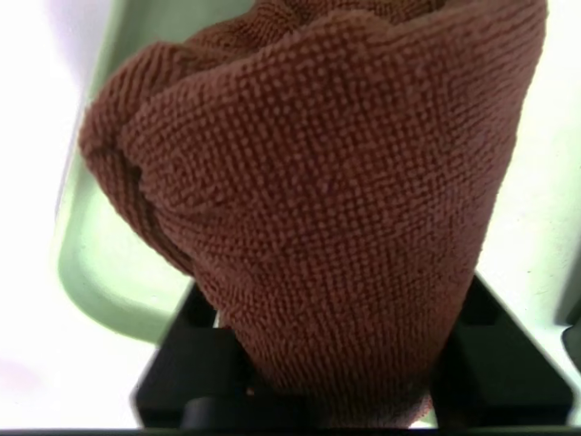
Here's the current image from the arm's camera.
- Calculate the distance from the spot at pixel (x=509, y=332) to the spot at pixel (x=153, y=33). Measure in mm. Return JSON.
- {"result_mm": 110}
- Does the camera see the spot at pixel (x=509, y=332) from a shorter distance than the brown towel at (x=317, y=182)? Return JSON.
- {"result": false}
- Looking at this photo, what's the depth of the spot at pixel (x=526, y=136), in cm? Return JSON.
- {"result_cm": 11.1}
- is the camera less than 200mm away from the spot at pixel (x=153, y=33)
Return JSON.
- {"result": true}
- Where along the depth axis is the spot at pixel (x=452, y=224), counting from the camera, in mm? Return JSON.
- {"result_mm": 72}
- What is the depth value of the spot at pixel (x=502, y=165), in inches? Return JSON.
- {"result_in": 2.9}
